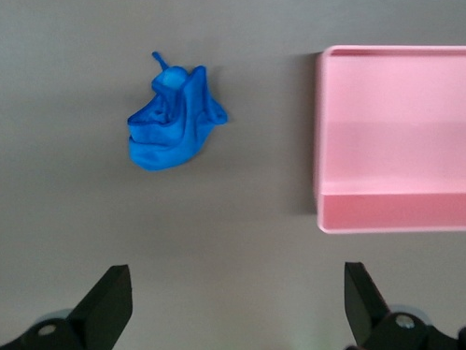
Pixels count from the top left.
Query: In image space from the wrist cam, does the gripper go up or down toward the blue wad? Answer in JSON.
Result: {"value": "up"}
Query: 200 mm forward along the gripper axis — would that still leave it short of the blue wad? Answer in JSON.
Result: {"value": true}
